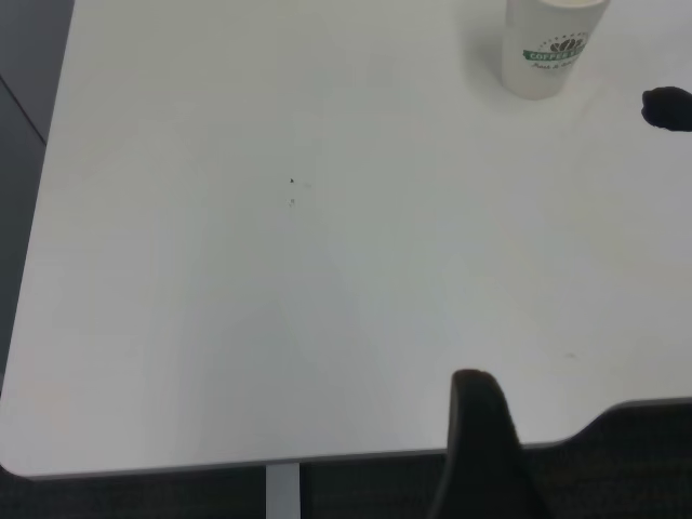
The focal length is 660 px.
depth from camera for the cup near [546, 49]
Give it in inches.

roughly 21.5 inches

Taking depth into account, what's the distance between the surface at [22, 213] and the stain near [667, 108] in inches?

roughly 37.8 inches

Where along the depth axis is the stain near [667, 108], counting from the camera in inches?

roughly 23.6 inches

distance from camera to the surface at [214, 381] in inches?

roughly 19.7 inches

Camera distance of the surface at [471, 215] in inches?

roughly 21.9 inches

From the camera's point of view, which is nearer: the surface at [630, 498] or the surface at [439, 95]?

the surface at [439, 95]

